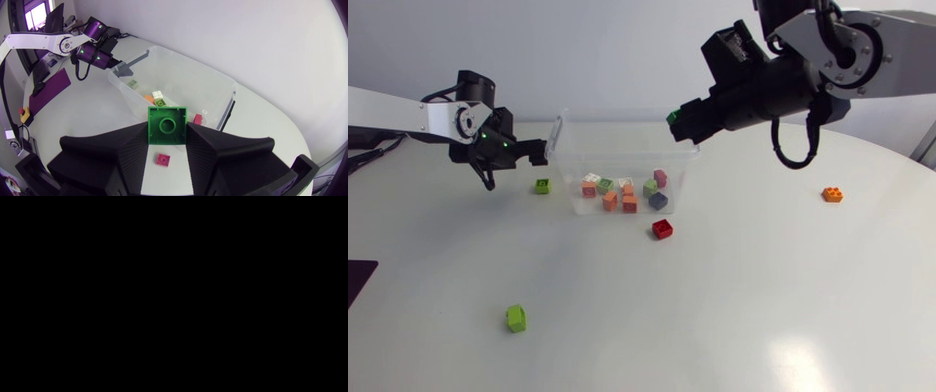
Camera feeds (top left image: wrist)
### In this photo, does the spot at column 197, row 117 lie less than 0.22 metres from the point the shot was taken from? True or false?
False

### is the spot at column 159, row 158 closer than 0.5 metres to the camera
True or false?
True

### For this image, determine the depth of the spot at column 158, row 22. I need it in m. Tell me briefly.
Depth: 0.663 metres.

